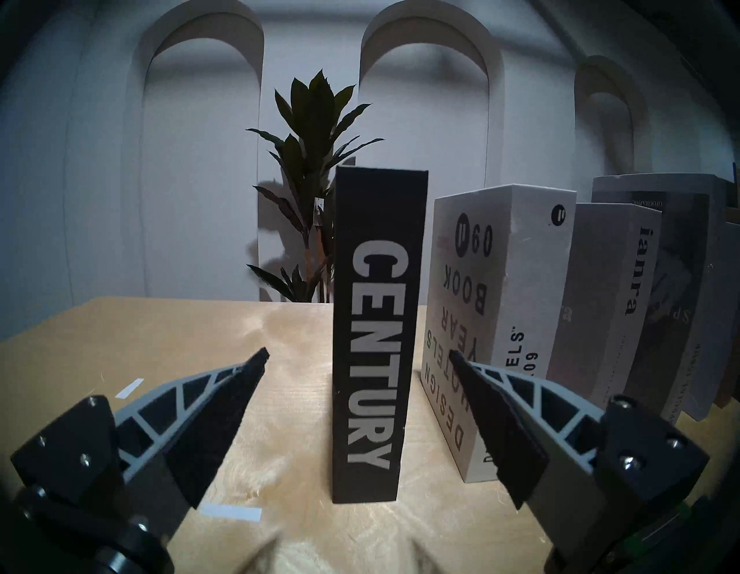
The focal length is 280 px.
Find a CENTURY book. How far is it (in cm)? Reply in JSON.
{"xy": [374, 341], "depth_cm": 15.6}
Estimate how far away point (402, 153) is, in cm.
158.6
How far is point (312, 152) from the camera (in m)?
1.16
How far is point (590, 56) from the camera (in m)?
1.33
